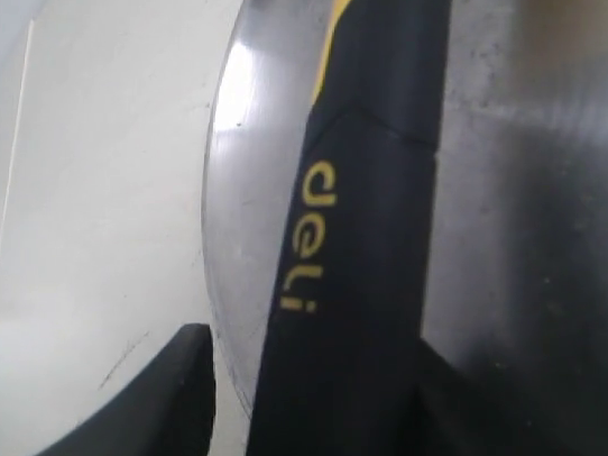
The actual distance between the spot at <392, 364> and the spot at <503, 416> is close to 0.7 inches.
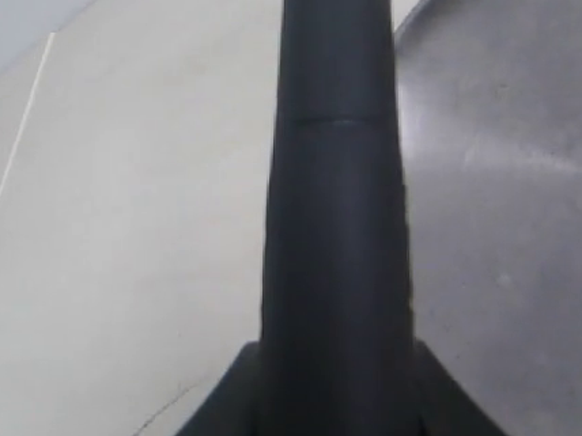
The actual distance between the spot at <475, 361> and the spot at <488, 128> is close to 3.1 inches.
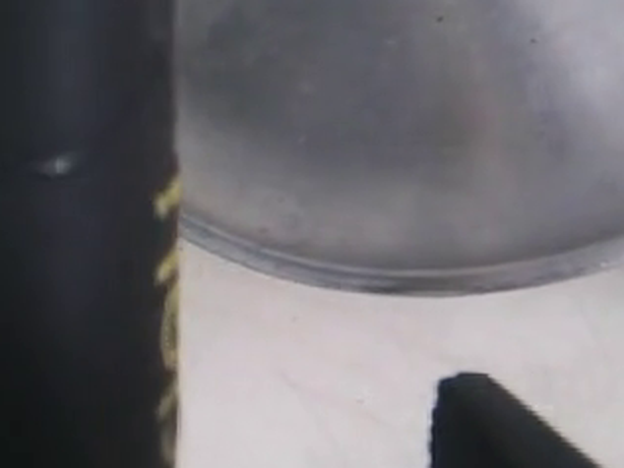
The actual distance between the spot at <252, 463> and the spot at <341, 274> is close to 1.7 inches.
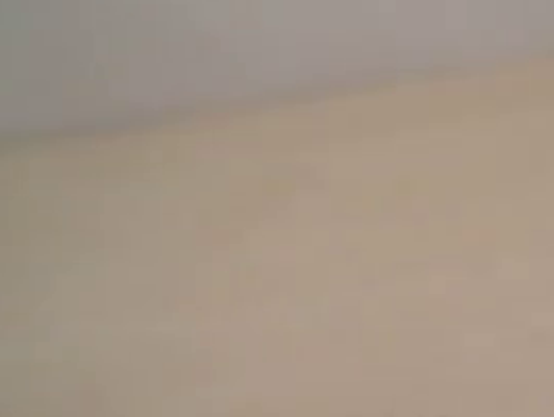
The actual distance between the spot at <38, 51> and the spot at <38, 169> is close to 2.9 inches.
